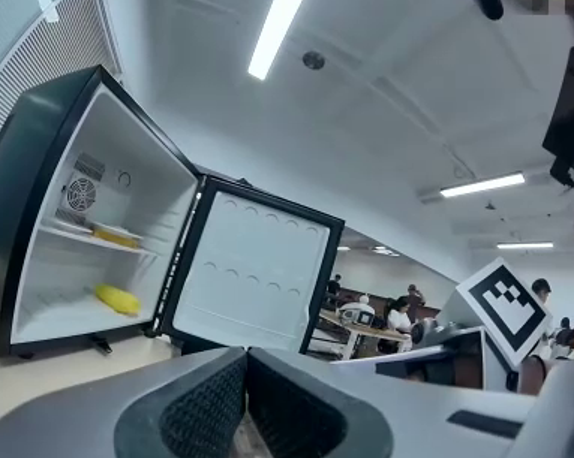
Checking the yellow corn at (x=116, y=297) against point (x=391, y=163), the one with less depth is the yellow corn at (x=116, y=297).
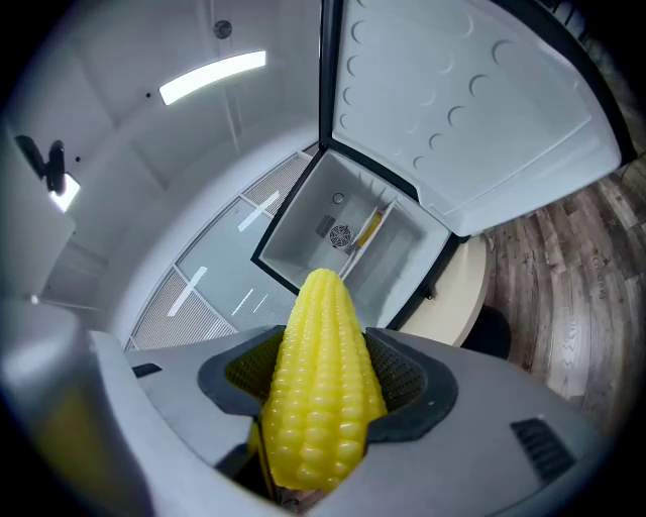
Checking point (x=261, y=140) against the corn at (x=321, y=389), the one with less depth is the corn at (x=321, y=389).
